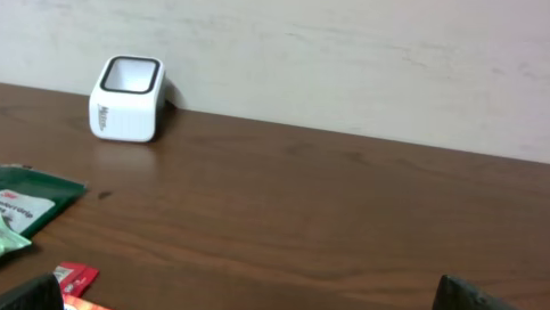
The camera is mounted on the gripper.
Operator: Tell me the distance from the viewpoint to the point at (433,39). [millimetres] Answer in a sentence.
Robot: From the viewpoint of this photo, the point at (433,39) is 544 mm away.
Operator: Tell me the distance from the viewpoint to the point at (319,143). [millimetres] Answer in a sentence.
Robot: From the viewpoint of this photo, the point at (319,143) is 574 mm away.
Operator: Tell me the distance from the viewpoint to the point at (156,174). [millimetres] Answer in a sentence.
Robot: From the viewpoint of this photo, the point at (156,174) is 432 mm away.
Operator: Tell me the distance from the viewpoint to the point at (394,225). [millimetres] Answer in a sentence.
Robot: From the viewpoint of this photo, the point at (394,225) is 415 mm away.
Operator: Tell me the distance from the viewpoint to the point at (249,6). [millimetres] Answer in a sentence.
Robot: From the viewpoint of this photo, the point at (249,6) is 541 mm away.
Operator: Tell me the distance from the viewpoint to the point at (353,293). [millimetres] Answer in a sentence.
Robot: From the viewpoint of this photo, the point at (353,293) is 317 mm away.
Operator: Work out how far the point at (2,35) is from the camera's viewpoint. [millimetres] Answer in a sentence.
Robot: Seen from the camera, the point at (2,35) lies at a depth of 585 mm.
